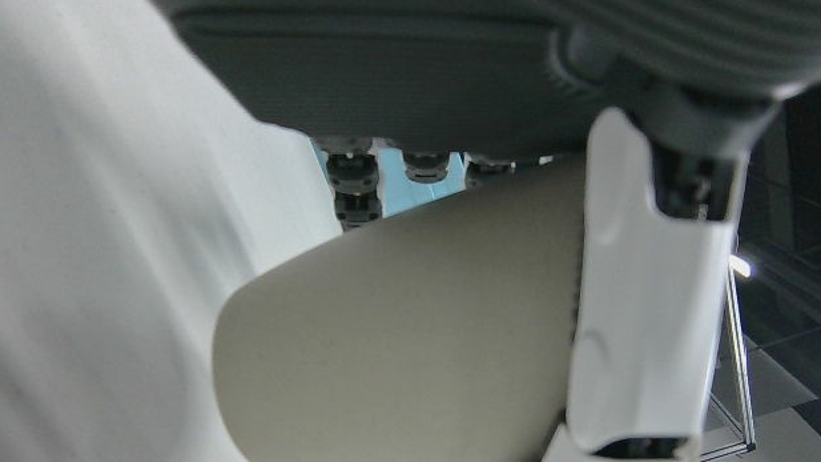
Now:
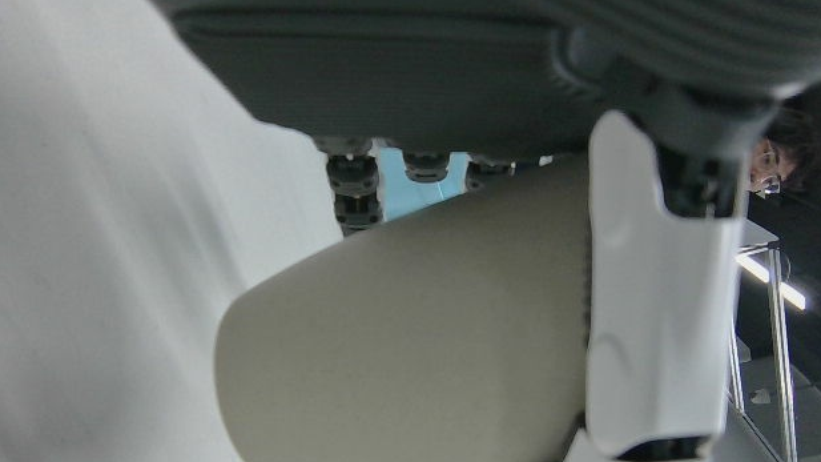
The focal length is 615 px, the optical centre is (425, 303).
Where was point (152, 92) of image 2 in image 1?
[165, 117]
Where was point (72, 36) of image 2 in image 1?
[94, 69]
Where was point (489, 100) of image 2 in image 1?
on the gripper
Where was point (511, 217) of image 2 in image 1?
moved
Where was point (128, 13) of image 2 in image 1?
[135, 39]
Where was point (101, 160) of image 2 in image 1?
[134, 193]
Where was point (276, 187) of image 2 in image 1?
[274, 199]
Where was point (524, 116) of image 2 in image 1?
on the gripper
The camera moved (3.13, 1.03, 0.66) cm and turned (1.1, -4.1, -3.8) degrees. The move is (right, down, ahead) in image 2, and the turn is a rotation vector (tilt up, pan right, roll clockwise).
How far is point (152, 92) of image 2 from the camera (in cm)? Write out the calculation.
In image 1: (165, 117)
Lens distortion: small
With the camera's turn undone = (165, 117) rotated by (-1.1, 4.1, 3.8) degrees = (229, 120)
Disparity in x = 229 − 152 = 77 px
Pixels from centre = 229 − 425 = -196 px
Depth = (focal length × move right − pixels from centre × move ahead) ÷ disparity = (615 × 3.13 − (-196) × 0.66) ÷ 77 = (1924.95 − (-129.36)) ÷ 77 = 2054.31 ÷ 77 = 26.7 cm
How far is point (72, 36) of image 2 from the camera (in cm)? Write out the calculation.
In image 1: (94, 69)
Lens distortion: small
With the camera's turn undone = (94, 69) rotated by (-1.1, 4.1, 3.8) degrees = (166, 71)
Disparity in x = 166 − 72 = 94 px
Pixels from centre = 166 − 425 = -259 px
Depth = (focal length × move right − pixels from centre × move ahead) ÷ disparity = (615 × 3.13 − (-259) × 0.66) ÷ 94 = (1924.95 − (-170.94)) ÷ 94 = 2095.89 ÷ 94 = 22.3 cm
